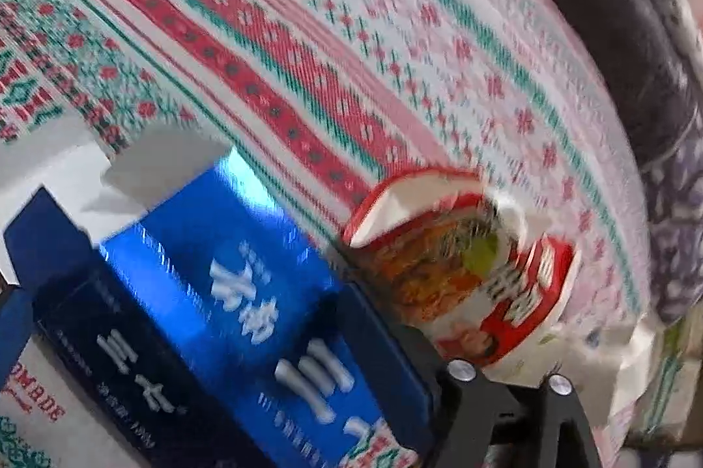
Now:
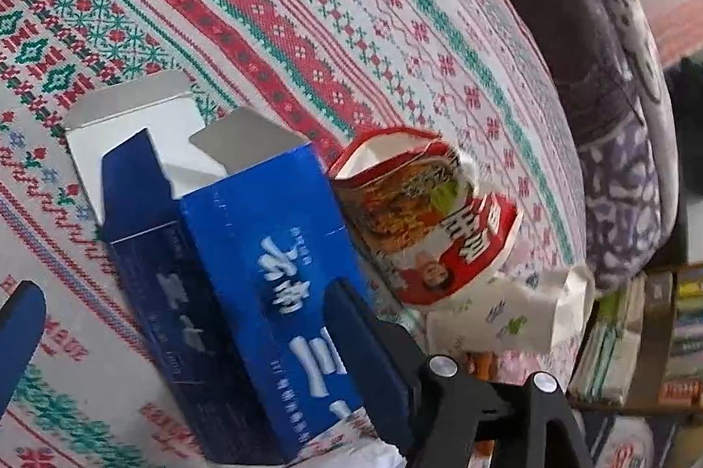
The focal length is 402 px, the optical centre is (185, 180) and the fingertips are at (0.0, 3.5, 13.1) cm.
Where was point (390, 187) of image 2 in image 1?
[412, 252]
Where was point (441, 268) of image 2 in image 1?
[483, 335]
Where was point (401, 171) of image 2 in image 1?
[423, 234]
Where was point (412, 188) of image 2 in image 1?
[440, 250]
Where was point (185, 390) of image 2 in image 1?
[164, 460]
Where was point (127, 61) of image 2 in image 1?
[118, 101]
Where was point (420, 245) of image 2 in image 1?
[455, 312]
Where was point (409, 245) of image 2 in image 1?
[442, 314]
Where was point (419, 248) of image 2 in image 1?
[455, 316]
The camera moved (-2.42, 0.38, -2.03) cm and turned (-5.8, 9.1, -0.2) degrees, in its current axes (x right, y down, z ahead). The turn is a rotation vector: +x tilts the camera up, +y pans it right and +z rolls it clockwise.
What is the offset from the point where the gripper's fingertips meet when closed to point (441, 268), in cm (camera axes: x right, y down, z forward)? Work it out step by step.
Match in image 1: (483, 335)
Lens distortion: too large to triangulate
Estimated depth: about 14.7 cm
Right of the camera: about 11.2 cm
Down from the camera: about 3.9 cm
Offset = (right, down, depth) - fingertips = (11.2, 3.9, 14.7) - (0.0, 3.5, 13.1) = (11.2, 0.4, 1.6) cm
Would closing now pinch that exact spot? no
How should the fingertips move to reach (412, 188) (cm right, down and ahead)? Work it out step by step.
Match in image 1: (440, 250)
Lens distortion: too large to triangulate
Estimated depth: about 13.8 cm
Right of the camera: about 8.8 cm
Down from the camera: about 0.3 cm
Offset = (right, down, depth) - fingertips = (8.8, 0.3, 13.8) - (0.0, 3.5, 13.1) = (8.8, -3.2, 0.7) cm
Would closing now pinch that exact spot? no
